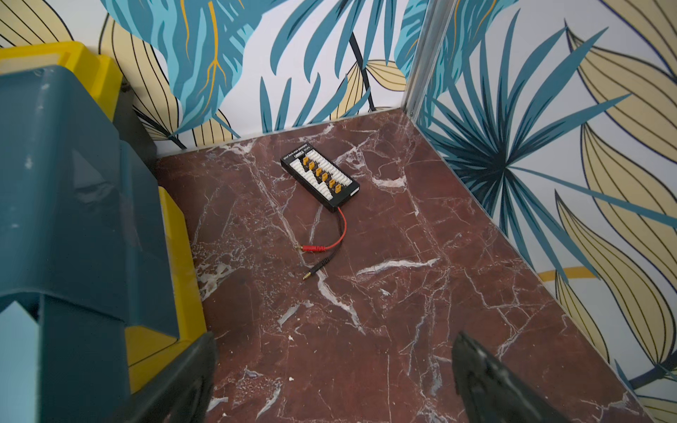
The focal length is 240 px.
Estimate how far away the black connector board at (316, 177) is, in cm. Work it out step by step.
Actual size ≈ 7.1 cm
Opposite edges: (306, 189), (331, 161)
Size in the image = sqrt((331 - 306)^2 + (189 - 161)^2) = 38 px
Distance = focal length * actual size / size in the image = 240 * 7.1 / 38 = 44.8 cm
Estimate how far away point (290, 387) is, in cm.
27.3
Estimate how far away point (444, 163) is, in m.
0.480
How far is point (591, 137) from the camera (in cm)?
29.7
